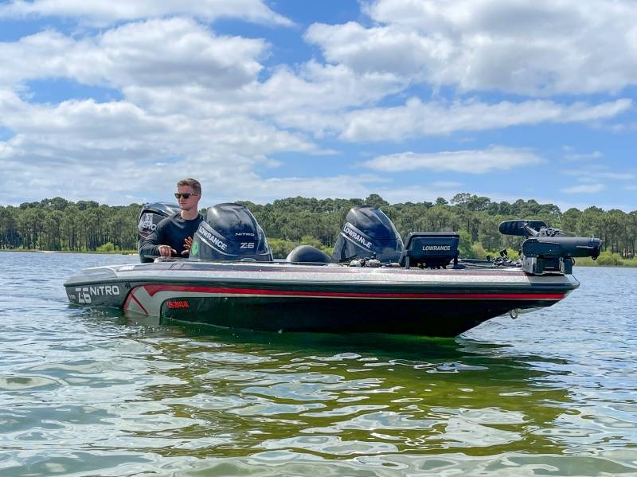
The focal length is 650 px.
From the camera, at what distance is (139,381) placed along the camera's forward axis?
4.84m

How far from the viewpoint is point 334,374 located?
206 inches

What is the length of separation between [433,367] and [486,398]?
113 cm

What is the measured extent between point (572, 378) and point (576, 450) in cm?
216

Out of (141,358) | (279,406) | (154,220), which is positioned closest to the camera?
(279,406)

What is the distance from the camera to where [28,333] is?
7.10 meters

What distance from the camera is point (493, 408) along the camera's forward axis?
426 cm

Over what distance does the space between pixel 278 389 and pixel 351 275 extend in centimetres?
199

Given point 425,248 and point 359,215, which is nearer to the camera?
point 425,248

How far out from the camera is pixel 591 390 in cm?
496

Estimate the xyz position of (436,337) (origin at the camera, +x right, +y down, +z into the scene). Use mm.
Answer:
(1282, 1070, 7062)

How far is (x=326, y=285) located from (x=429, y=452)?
3152 mm

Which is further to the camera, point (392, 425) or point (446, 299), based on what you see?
point (446, 299)

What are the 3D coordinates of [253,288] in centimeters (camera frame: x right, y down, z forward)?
(-68, 53, 684)

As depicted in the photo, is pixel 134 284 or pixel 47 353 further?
pixel 134 284

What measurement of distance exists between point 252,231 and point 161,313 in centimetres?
151

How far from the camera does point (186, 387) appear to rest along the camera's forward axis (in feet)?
15.3

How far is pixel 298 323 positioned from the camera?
22.7ft

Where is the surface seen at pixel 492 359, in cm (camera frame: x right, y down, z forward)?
(168, 117, 630)

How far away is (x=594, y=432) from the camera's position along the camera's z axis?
379 centimetres

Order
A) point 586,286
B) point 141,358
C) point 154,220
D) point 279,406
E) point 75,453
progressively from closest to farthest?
1. point 75,453
2. point 279,406
3. point 141,358
4. point 154,220
5. point 586,286

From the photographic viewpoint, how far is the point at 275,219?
6769 cm

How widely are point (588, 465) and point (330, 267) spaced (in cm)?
367
